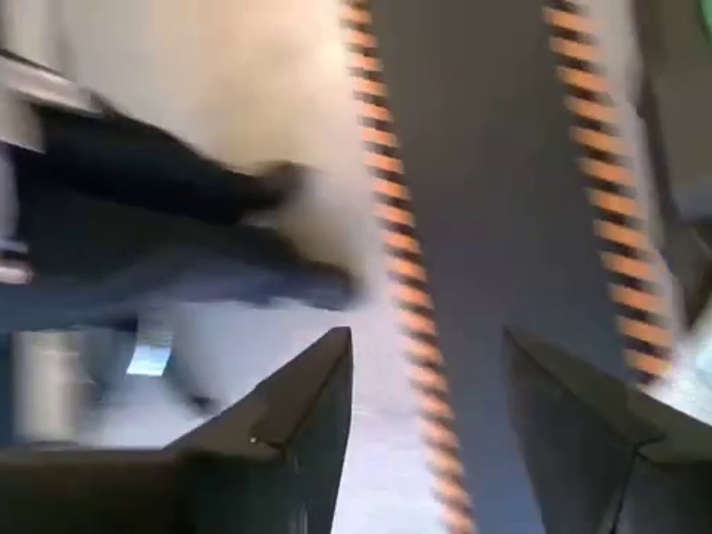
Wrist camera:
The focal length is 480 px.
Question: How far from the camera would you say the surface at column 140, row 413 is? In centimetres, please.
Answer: about 154.5 centimetres

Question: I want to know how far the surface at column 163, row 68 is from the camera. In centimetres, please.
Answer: about 148.2 centimetres

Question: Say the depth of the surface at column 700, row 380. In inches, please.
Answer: about 6.4 inches

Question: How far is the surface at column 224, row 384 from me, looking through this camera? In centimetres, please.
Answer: about 139.2 centimetres

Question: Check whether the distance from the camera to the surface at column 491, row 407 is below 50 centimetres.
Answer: yes

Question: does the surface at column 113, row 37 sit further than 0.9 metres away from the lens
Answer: yes

